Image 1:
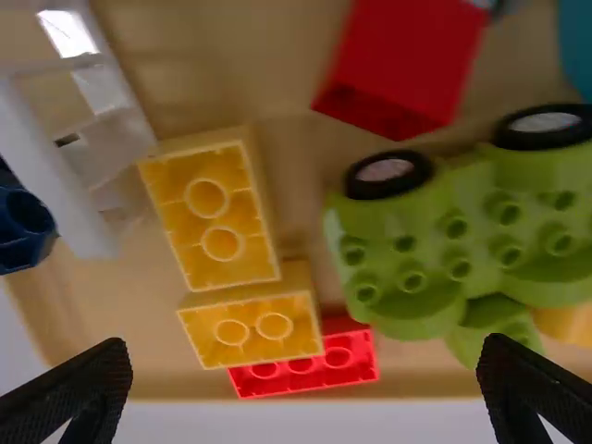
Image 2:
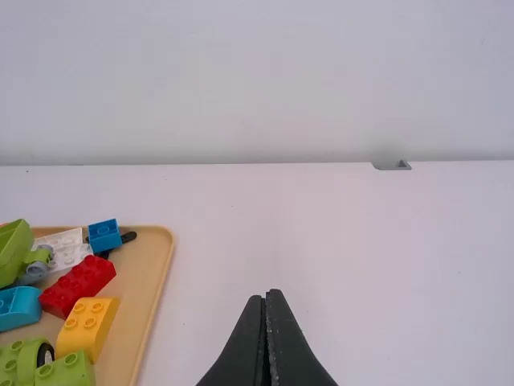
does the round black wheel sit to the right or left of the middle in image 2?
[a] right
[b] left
[b] left
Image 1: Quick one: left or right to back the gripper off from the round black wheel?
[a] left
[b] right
[a] left
